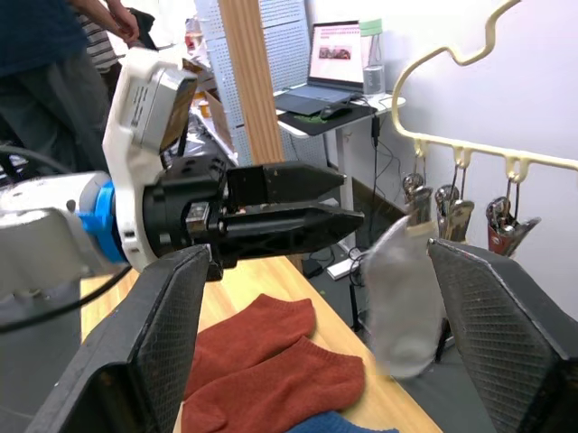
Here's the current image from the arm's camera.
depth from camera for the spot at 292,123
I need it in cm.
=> approximately 105 centimetres
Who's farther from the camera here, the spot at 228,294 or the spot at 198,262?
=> the spot at 228,294
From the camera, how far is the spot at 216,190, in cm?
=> approximately 18 centimetres
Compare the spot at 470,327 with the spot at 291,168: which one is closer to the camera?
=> the spot at 470,327
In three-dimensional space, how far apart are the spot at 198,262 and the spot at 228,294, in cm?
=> approximately 40 centimetres
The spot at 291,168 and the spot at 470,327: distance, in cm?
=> approximately 15 centimetres
